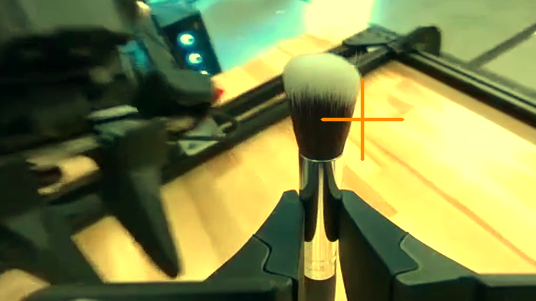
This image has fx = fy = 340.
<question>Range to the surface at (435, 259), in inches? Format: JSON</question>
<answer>{"result_in": 2.5}</answer>
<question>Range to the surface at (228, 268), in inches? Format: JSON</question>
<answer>{"result_in": 2.4}</answer>
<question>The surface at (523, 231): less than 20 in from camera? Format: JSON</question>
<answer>{"result": true}</answer>
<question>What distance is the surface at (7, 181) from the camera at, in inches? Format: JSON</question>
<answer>{"result_in": 5.3}</answer>
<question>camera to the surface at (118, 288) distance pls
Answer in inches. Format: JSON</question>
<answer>{"result_in": 1.4}</answer>
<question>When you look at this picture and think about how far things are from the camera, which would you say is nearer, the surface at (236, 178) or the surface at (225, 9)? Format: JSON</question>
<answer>{"result": "surface at (236, 178)"}</answer>
